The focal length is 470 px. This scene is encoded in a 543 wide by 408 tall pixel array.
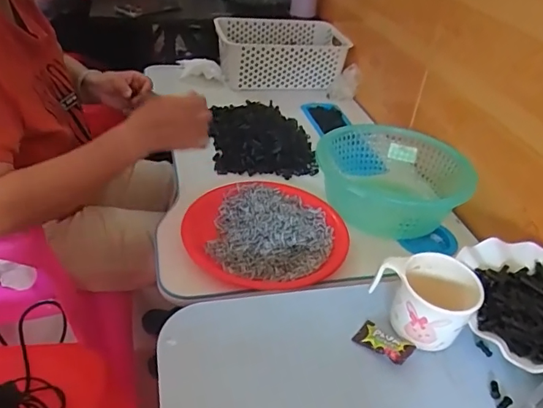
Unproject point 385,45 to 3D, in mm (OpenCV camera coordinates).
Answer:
(246, -343, 1021)

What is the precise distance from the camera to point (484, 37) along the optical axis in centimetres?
73.0

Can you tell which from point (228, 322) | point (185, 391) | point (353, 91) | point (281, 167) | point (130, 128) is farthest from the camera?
point (353, 91)

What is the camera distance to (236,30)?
1.191m

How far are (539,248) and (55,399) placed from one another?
2.219ft

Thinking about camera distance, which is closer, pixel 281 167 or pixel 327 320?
pixel 327 320

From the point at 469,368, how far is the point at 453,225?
360 mm

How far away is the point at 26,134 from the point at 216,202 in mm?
344

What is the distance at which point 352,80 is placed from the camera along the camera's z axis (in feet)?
3.503

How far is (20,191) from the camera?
25.92 inches

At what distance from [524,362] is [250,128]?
60.2cm

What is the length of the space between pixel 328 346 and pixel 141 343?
3.391ft

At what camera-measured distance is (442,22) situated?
82.7cm

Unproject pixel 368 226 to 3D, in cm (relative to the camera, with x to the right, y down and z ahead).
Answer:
(14.9, 3.5, 72.7)

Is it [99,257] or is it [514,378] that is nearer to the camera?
[514,378]

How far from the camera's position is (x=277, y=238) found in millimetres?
647

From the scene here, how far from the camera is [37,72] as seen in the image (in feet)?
2.827

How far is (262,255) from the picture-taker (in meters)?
0.632

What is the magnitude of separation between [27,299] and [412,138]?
2.424 ft

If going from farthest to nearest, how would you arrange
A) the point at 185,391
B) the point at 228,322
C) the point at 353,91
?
1. the point at 353,91
2. the point at 228,322
3. the point at 185,391

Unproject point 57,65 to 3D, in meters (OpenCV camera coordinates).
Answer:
(-0.413, -0.268, 0.915)

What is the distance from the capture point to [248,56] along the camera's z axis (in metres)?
1.049

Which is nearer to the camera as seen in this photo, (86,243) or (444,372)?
(444,372)
